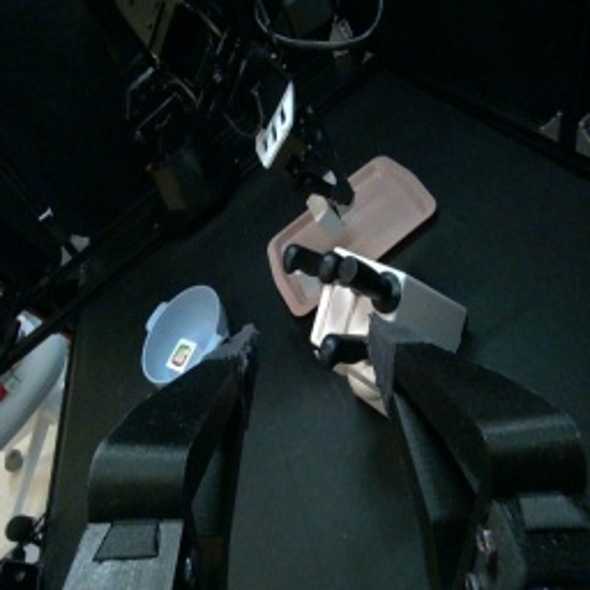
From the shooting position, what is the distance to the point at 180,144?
693 mm

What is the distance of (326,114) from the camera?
80.0 centimetres
